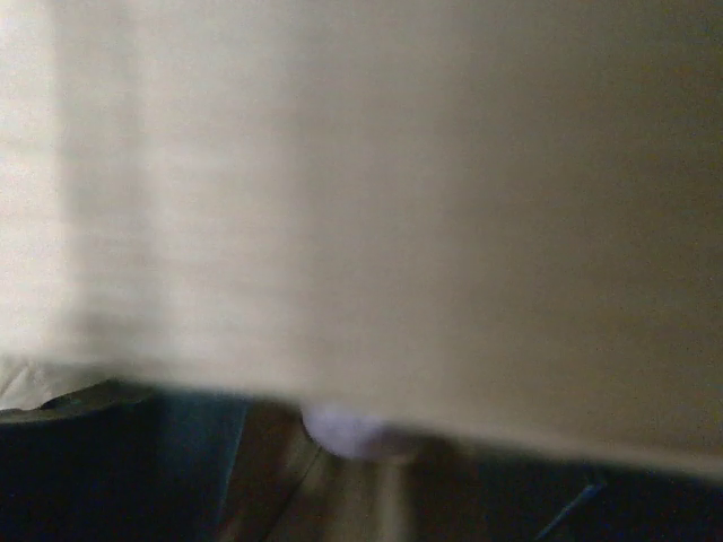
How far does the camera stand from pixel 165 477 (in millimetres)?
78

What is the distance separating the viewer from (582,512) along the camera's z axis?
5.8 centimetres

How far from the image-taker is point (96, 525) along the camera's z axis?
0.064m

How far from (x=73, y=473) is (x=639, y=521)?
2.71 inches

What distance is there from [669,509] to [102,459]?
68 millimetres

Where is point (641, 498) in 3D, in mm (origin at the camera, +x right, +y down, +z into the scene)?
(30, 26, 49)

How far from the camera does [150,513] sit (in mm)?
75

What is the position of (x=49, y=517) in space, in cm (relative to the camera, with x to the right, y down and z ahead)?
(-4.1, 3.1, 5.6)

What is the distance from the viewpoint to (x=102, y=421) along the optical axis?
0.209 feet

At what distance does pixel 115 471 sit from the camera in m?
0.064

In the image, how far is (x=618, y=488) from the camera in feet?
0.170

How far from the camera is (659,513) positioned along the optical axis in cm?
4.3

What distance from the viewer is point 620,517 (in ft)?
0.168

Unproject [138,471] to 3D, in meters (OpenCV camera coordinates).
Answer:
(-0.037, 0.032, 0.069)
